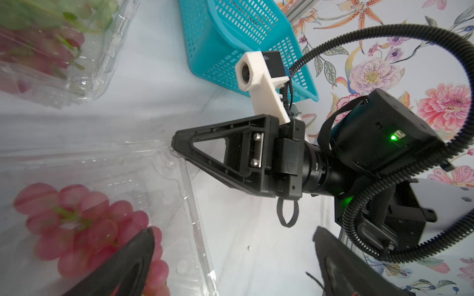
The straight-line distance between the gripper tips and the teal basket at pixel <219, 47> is two hundred six millimetres.
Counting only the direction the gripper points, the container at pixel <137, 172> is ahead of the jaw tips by eighty-one millimetres.
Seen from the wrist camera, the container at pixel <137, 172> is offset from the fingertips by one hundred three millimetres left.
